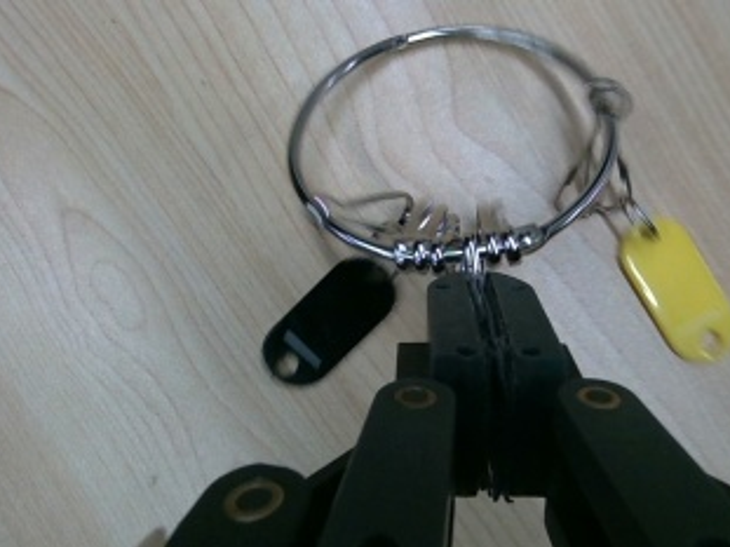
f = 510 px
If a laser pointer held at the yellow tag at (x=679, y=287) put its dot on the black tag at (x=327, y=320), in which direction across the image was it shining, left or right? left
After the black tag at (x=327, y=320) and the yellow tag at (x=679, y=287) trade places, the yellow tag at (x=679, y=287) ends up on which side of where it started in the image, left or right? left
